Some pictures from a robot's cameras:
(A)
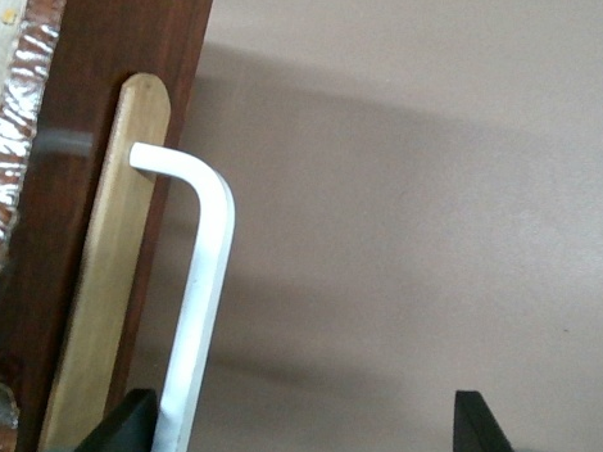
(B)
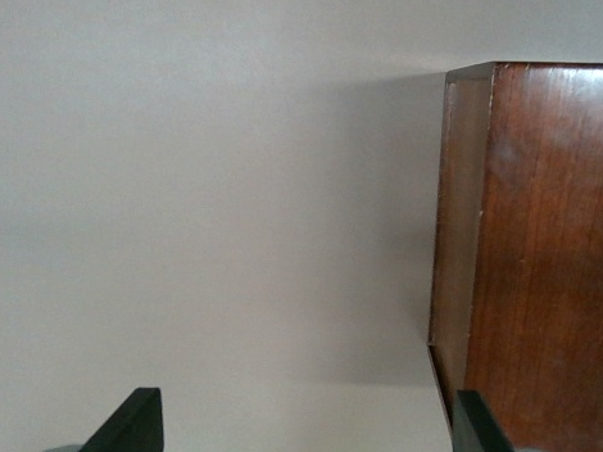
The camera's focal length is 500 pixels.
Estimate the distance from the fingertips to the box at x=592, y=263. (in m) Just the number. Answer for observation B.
0.31

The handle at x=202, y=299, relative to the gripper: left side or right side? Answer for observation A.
left

